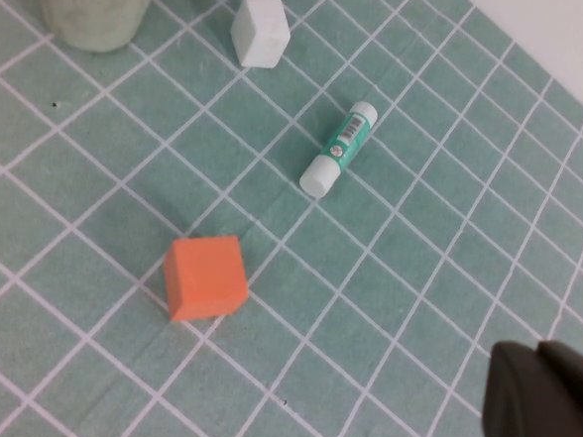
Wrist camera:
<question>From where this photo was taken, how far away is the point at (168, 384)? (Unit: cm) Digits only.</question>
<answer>32.2</answer>
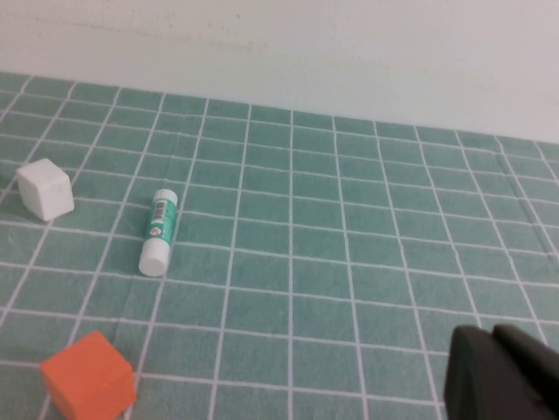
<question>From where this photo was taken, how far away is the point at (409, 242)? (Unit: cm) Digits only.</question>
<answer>46.5</answer>
